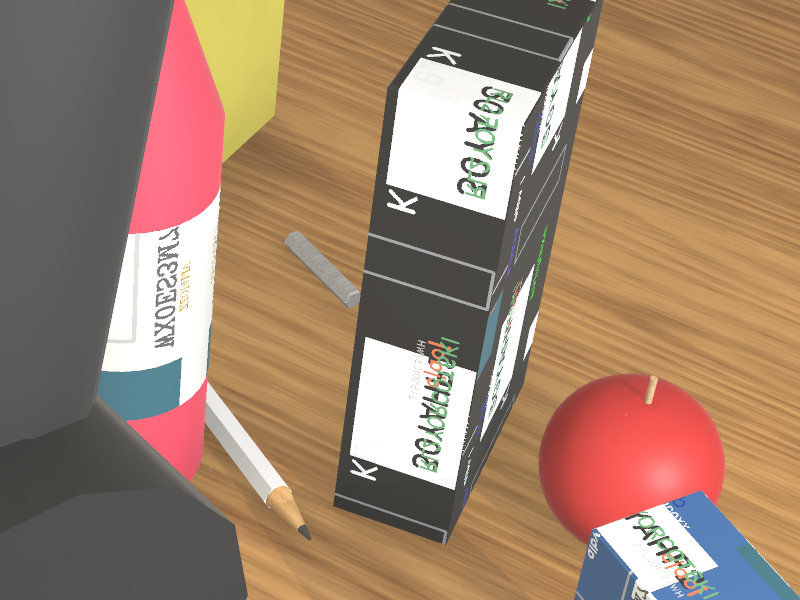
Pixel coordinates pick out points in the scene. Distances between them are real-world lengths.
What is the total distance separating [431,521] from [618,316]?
0.150 m

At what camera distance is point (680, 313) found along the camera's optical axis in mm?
741

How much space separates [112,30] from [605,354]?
0.437 meters

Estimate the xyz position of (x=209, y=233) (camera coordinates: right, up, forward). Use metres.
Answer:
(-0.058, 0.020, 0.575)

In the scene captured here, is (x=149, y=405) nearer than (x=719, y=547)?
No

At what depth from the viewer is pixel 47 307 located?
32.6cm

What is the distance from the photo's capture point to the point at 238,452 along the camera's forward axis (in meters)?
0.639

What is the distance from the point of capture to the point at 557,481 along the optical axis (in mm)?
611

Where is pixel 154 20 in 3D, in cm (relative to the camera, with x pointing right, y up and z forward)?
(-4.1, 4.7, 31.3)

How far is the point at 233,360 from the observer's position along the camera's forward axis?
27.11 inches

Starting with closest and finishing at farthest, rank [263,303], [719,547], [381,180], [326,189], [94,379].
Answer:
[94,379] < [719,547] < [381,180] < [263,303] < [326,189]

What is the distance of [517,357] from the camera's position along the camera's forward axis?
0.657 m

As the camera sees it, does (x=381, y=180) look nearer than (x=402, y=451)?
Yes

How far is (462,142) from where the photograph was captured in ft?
1.747

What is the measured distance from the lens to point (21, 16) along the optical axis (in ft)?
0.945

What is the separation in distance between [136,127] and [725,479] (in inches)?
15.43

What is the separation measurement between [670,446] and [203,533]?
0.266m
